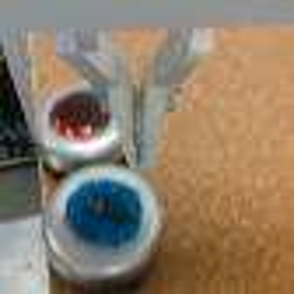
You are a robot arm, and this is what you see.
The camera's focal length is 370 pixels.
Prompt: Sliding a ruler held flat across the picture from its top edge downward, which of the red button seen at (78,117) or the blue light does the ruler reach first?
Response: the red button

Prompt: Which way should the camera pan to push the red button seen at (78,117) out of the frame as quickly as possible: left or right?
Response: right

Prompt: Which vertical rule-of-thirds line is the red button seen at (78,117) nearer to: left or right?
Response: left

